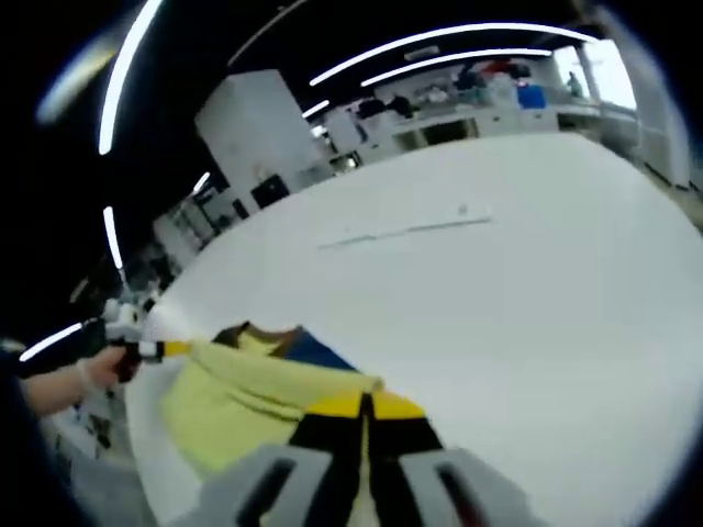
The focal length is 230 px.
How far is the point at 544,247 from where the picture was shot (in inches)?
7.31

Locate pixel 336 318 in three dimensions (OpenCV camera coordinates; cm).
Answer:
(-2.7, 3.8, 24.7)

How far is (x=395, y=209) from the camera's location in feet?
1.321

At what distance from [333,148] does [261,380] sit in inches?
101.31

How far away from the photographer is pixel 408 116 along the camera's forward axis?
3990 millimetres

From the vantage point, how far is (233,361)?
9.16 inches

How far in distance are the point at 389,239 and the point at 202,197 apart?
240.45 inches

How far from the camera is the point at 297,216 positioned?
27.20 inches

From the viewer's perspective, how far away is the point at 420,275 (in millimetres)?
242

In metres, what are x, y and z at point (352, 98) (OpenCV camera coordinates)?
(-0.230, -4.560, 4.305)

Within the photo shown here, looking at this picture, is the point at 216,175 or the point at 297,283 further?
the point at 216,175

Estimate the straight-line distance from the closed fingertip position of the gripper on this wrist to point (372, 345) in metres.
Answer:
0.071

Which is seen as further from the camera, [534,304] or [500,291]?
[500,291]

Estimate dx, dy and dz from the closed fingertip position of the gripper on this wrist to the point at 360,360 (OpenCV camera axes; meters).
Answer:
(-0.012, 0.011, 0.064)

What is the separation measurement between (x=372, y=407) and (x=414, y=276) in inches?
6.64

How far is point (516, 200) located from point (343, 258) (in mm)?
281

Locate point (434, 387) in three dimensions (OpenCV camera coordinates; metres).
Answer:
(0.052, 0.073, 0.146)

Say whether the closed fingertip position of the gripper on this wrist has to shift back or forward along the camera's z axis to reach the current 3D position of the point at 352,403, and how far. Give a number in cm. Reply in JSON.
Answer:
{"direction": "back", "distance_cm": 2.5}

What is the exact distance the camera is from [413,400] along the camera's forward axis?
145 millimetres

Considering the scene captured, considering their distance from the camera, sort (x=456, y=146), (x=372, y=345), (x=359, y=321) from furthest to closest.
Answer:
(x=456, y=146) > (x=359, y=321) > (x=372, y=345)

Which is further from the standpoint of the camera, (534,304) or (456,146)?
(456,146)

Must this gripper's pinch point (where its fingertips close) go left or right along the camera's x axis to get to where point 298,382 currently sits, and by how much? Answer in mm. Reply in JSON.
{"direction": "left", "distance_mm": 65}

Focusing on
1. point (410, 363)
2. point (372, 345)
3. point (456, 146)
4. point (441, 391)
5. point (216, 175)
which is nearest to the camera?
point (441, 391)

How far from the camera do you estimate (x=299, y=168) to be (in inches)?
101.82

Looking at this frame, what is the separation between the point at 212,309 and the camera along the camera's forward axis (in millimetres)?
448

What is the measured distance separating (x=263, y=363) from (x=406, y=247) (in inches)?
8.70

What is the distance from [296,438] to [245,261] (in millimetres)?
603
